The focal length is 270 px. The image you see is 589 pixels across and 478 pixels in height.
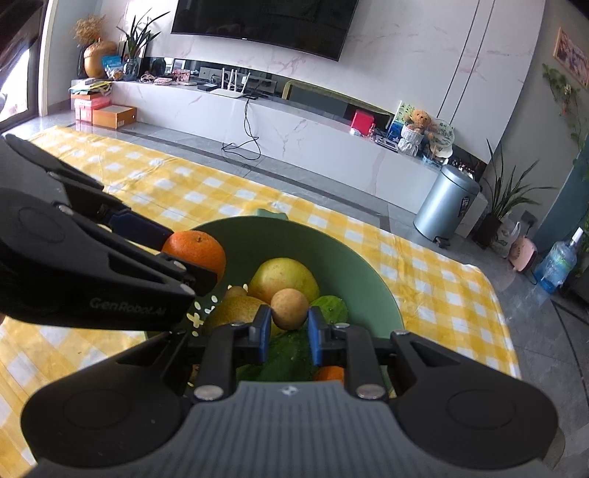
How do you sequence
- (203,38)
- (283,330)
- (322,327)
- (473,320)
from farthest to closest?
(203,38) > (473,320) > (283,330) > (322,327)

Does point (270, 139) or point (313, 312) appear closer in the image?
point (313, 312)

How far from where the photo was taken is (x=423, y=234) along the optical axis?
142.5 cm

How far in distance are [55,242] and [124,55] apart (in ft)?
8.266

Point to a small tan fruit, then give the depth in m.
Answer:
[290, 309], 0.144 m

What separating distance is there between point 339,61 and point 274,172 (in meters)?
0.843

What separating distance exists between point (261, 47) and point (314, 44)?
0.372 metres

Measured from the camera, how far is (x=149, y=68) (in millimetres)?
1701

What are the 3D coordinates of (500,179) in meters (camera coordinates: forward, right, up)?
(1.374, 1.374, 0.441)

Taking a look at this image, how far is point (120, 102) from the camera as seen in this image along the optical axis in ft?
5.320

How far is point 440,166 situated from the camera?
150.9cm

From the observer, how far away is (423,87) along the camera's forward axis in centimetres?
136.5

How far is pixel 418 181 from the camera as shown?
1.494 metres

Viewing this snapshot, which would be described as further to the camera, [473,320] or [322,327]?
[473,320]

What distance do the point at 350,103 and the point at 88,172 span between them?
5.329 ft

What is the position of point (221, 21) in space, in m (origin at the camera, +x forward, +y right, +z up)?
(1.307, -0.449, 1.480)

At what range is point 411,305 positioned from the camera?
34.4 cm

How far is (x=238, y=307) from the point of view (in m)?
0.197
